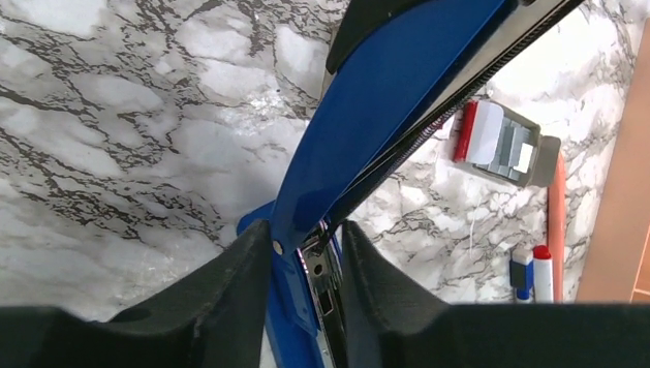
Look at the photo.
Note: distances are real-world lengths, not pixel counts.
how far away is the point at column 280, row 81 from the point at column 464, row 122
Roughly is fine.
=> 12cm
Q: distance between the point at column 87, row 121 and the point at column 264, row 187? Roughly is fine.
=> 7cm
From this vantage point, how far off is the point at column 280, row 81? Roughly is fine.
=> 18cm
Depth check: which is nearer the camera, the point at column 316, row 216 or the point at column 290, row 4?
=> The point at column 316, row 216
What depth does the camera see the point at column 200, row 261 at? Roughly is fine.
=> 17cm
